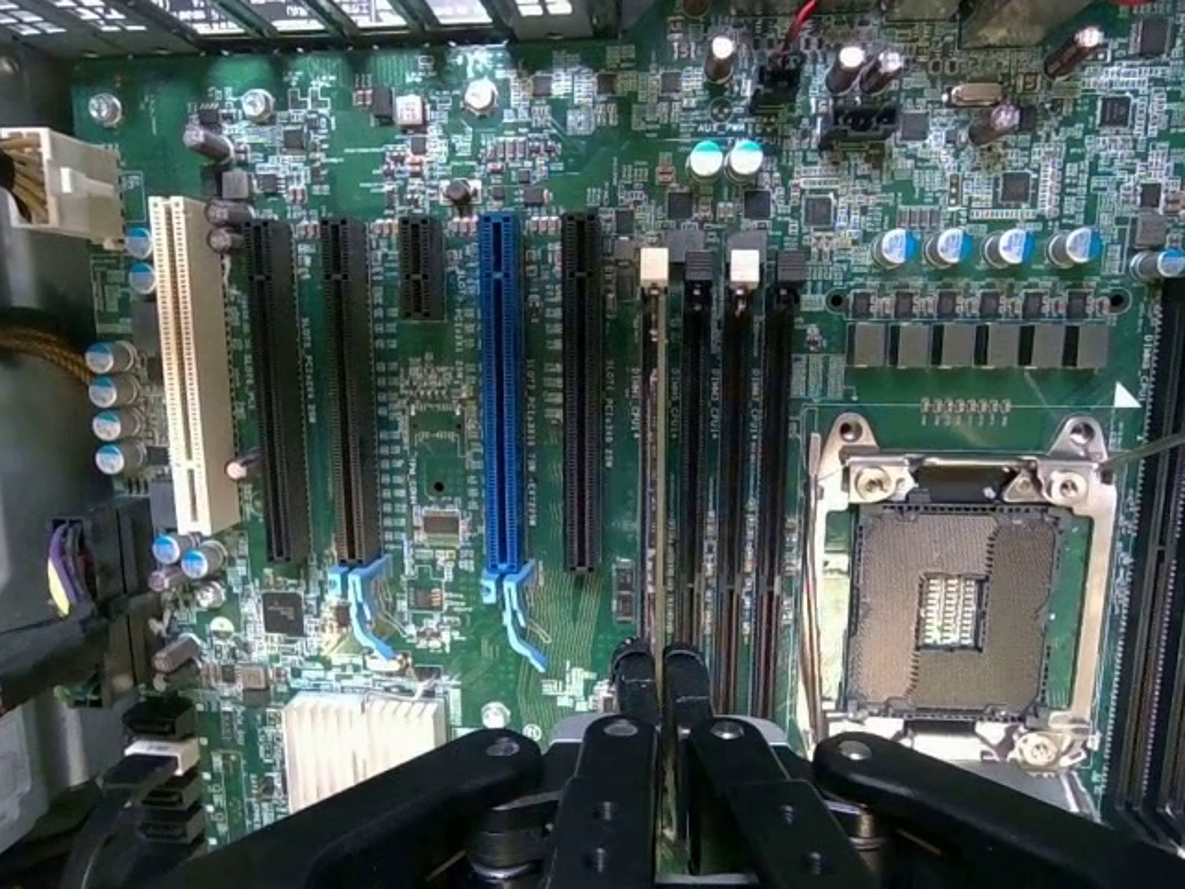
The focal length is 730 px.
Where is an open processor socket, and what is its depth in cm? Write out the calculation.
Location: (954, 602)
Opposite edges: (805, 587), (1104, 603)
Size in pixels = sqrt((1104 - 805)^2 + (603 - 587)^2) = 299 px
Real size: about 7.6 cm
Distance = focal length * real size / size in pixels = 730 * 7.6 / 299 = 18.6 cm
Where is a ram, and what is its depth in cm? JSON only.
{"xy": [654, 463], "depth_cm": 18.8}
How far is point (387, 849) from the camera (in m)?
0.084
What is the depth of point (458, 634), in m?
0.203
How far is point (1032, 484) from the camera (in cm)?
18.1
